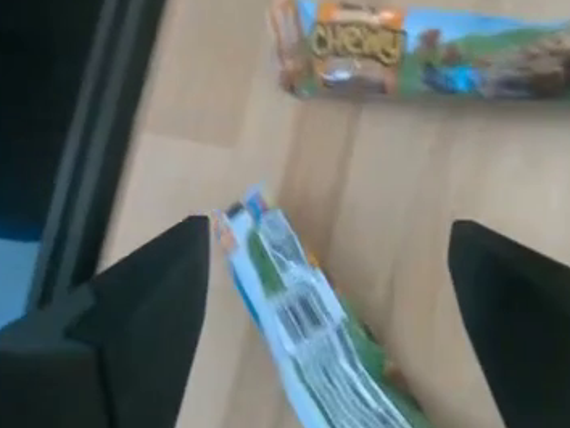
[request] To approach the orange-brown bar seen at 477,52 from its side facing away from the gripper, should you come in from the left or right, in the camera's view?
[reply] Right.
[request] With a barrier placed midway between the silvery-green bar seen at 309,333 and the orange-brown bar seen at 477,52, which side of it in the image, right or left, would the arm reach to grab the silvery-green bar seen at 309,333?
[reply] Left.
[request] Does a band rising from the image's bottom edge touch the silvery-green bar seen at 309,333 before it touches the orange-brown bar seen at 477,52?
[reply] Yes.
